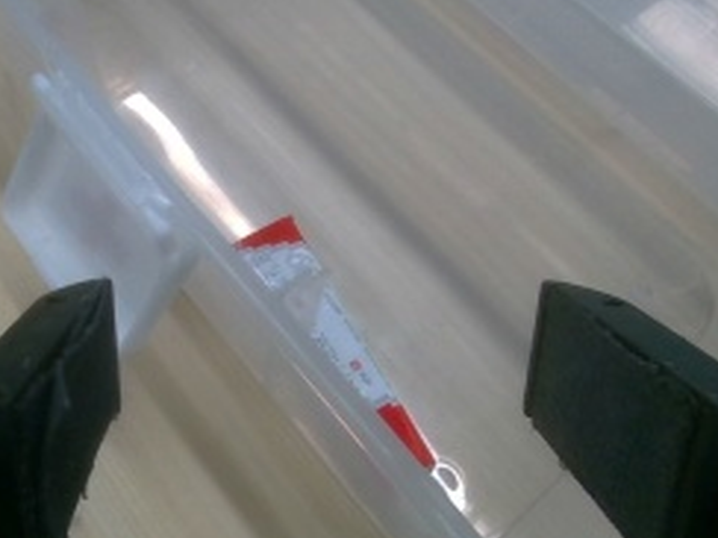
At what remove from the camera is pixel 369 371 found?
0.759 feet

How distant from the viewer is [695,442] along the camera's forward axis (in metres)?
0.074

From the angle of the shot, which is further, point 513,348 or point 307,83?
point 307,83

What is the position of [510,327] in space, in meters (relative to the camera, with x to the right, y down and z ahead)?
(0.059, 0.023, 0.265)

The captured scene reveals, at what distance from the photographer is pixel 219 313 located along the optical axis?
9.71 inches

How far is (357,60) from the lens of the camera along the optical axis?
0.308 meters

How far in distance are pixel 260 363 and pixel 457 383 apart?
0.248 ft

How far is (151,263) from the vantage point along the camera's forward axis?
16.4 centimetres

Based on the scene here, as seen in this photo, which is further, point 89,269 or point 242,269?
point 242,269

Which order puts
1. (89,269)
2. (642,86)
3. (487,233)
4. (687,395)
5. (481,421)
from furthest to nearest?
(642,86) → (487,233) → (481,421) → (89,269) → (687,395)

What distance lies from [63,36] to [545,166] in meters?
0.232

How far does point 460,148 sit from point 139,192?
177 millimetres

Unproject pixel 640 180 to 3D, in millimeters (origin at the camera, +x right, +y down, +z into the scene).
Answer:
(123, -39, 305)

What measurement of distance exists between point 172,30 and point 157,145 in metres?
0.066

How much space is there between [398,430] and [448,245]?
0.084 metres

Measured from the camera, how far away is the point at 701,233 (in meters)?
0.299

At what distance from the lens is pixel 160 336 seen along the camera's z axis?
9.41 inches

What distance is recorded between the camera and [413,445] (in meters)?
0.233

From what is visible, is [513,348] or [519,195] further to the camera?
[519,195]

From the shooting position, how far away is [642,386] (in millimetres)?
82

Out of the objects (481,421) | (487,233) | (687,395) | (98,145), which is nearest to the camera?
(687,395)

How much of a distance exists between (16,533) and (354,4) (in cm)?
30.6

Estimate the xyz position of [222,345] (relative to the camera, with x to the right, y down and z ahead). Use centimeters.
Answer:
(-5.3, 3.0, 24.2)
